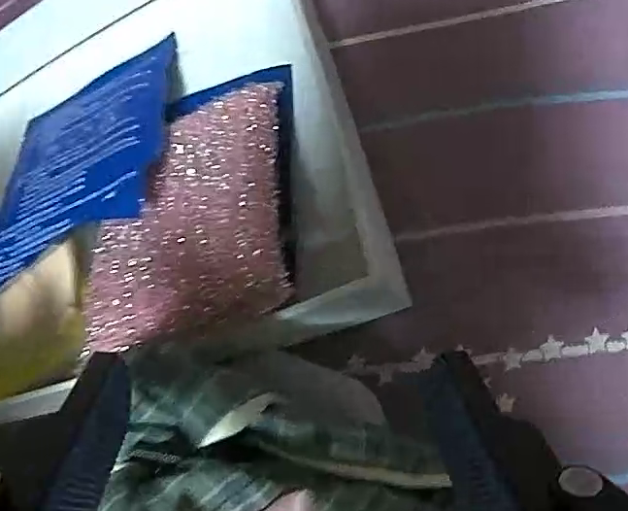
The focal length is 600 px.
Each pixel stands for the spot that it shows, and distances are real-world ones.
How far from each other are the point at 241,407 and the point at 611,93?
0.521 ft

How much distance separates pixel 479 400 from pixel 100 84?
0.240 m

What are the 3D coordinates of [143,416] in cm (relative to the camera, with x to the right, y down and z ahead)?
(-3.9, 3.8, 13.1)

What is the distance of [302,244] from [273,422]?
3.47 inches

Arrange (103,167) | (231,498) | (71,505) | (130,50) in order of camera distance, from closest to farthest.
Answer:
(71,505) < (231,498) < (103,167) < (130,50)

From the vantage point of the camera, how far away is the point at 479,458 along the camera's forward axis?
0.088 meters

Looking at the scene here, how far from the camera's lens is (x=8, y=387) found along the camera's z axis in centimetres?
21.6

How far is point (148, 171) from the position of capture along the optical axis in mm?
210

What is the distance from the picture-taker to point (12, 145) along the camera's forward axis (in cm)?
29.1

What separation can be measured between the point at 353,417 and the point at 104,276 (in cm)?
9.7

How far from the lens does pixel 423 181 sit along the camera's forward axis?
0.669 ft

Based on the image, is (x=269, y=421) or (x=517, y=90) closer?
(x=269, y=421)

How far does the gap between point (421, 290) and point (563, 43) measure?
0.342ft

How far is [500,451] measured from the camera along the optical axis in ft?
0.282

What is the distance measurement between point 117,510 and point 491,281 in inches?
5.12

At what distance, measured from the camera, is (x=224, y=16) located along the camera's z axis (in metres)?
0.256

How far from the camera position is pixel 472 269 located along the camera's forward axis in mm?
191

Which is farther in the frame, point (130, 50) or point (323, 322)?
point (130, 50)

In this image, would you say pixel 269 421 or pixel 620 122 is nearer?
pixel 269 421

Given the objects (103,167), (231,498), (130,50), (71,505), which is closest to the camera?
(71,505)

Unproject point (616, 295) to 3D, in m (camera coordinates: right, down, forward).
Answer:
(0.095, 0.014, 0.170)

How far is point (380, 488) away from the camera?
0.456ft

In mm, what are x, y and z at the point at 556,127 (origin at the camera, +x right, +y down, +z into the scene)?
(84, -42, 190)
